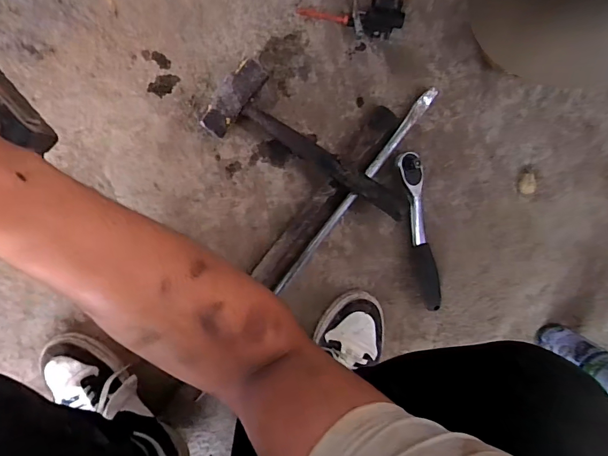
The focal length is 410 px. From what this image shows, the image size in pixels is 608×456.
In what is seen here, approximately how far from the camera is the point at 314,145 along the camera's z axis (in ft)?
1.943

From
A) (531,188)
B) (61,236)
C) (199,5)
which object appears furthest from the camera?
(531,188)

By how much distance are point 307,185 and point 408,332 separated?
0.291 m

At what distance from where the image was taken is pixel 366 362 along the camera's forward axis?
1.987ft

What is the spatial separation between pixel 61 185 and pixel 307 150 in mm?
415

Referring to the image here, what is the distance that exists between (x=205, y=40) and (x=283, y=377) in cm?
49.1

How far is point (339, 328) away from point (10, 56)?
0.599 metres

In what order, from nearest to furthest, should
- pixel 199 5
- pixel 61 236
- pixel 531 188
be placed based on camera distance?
pixel 61 236
pixel 199 5
pixel 531 188

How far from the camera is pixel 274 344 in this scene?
290 millimetres

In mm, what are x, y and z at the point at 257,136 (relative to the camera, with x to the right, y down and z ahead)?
(-69, -136, 612)

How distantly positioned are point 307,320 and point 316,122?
306 millimetres

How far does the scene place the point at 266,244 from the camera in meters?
0.636

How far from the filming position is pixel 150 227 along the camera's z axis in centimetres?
25.8

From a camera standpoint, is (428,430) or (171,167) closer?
(428,430)

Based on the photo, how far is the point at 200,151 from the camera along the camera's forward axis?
599 millimetres

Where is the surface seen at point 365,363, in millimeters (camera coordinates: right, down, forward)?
(88, 195, 601)

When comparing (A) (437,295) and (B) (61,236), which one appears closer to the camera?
(B) (61,236)

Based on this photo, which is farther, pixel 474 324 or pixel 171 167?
pixel 474 324

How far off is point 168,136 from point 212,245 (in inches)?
6.74

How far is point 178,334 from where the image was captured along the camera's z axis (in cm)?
26.2

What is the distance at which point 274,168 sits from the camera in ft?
2.029

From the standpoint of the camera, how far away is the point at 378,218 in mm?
637

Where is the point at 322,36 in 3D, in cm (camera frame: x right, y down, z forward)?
(2.7, -27.7, 59.7)
